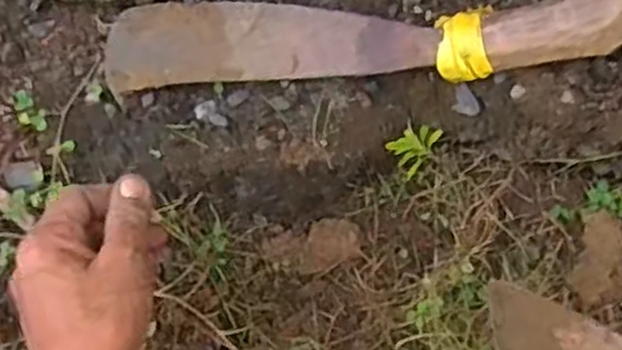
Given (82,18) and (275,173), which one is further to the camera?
(82,18)

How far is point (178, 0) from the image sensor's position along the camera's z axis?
50.4 centimetres

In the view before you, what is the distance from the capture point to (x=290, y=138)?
1.559ft

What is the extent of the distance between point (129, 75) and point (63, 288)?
0.590ft

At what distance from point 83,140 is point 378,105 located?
0.629 ft

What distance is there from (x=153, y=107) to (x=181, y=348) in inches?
6.11

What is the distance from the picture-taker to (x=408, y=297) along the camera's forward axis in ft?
1.613

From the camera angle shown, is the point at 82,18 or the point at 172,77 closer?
the point at 172,77

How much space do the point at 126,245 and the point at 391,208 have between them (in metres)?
0.196

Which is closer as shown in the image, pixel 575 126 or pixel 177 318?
pixel 575 126

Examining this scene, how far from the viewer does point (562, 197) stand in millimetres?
477

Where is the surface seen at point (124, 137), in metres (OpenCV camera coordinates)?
(-0.117, -0.024, 0.501)

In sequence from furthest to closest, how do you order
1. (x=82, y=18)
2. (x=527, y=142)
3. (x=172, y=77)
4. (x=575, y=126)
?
(x=82, y=18), (x=172, y=77), (x=527, y=142), (x=575, y=126)

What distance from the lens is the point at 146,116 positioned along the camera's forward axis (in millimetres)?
502

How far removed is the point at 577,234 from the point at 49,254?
1.005ft

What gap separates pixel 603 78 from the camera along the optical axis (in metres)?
0.397

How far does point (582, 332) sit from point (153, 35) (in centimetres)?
31.3

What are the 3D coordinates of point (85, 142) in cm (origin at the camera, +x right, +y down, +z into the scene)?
(-14.4, -2.0, 51.0)

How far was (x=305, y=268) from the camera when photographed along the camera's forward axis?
507 millimetres

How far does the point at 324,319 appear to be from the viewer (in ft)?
1.638

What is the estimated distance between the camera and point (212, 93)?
49.8 cm

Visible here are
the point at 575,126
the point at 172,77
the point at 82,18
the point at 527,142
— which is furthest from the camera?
the point at 82,18

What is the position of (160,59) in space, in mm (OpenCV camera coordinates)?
(-93, -72, 494)
